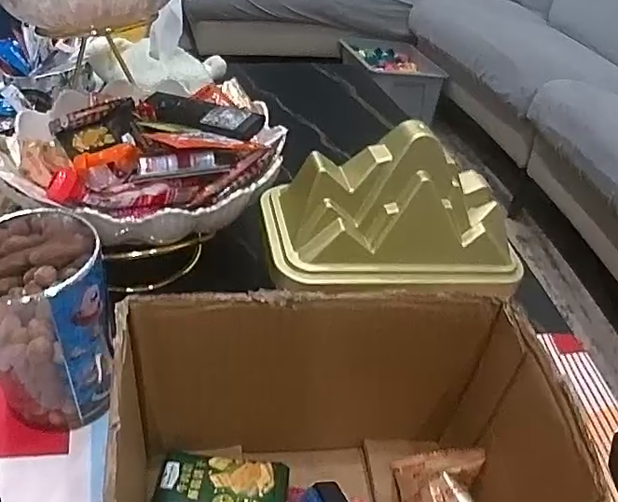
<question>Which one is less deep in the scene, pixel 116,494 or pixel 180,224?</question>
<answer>pixel 116,494</answer>
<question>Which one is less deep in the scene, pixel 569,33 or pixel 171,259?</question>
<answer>pixel 171,259</answer>
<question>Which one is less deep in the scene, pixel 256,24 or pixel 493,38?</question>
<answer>pixel 493,38</answer>
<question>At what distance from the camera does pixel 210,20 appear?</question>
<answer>176 centimeters</answer>
